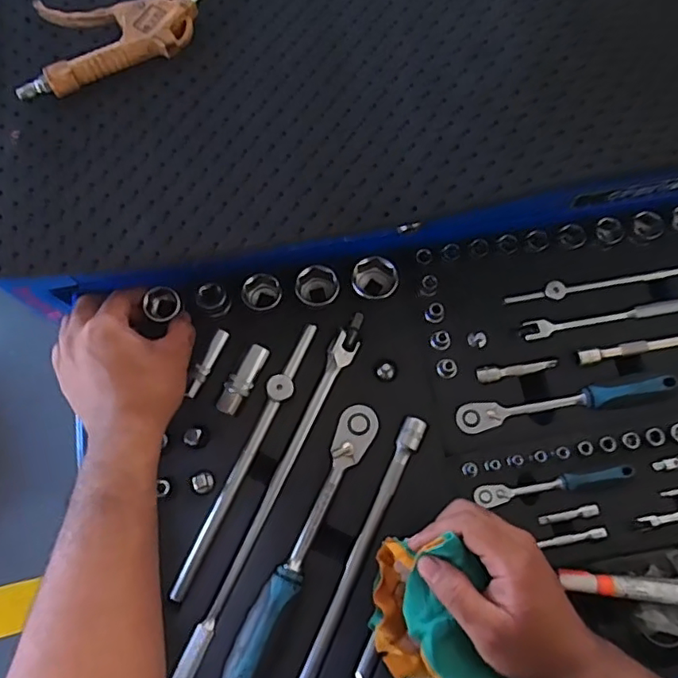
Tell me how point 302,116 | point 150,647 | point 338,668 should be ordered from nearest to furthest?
1. point 150,647
2. point 338,668
3. point 302,116

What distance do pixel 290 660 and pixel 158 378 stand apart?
239 millimetres

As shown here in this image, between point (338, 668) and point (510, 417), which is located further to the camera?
point (510, 417)

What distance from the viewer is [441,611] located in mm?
394

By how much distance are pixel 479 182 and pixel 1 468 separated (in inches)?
58.35

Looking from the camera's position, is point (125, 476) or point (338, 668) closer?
point (125, 476)

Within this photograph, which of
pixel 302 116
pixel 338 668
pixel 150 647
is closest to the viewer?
pixel 150 647

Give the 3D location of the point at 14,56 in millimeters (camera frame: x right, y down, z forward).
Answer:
(-285, -248, 507)

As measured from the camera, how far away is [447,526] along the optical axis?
39.2 cm

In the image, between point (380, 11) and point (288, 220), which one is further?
point (380, 11)

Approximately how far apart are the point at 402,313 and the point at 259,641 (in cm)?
28.7

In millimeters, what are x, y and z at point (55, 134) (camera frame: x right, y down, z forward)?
(-235, -170, 479)

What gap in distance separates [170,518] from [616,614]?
1.193ft

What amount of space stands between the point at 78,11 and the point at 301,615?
1.798ft

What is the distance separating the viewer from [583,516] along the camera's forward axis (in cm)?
46.5

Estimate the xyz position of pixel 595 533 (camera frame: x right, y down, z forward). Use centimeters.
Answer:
(20.5, 15.6, 46.2)

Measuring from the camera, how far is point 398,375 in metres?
0.50

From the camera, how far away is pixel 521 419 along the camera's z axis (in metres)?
0.49

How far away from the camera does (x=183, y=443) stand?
1.570 ft

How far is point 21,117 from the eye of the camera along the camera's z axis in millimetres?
486

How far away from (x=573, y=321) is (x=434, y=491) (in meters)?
0.20

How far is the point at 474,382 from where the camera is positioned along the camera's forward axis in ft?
1.64

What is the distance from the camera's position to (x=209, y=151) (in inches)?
18.77
